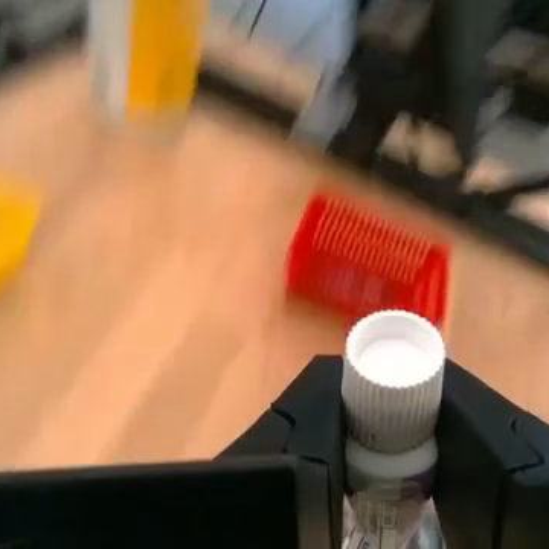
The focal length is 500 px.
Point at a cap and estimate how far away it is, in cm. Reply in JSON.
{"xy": [395, 343], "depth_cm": 8.3}
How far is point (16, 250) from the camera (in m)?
0.38
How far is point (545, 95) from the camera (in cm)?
21.8
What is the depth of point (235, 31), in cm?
73.3
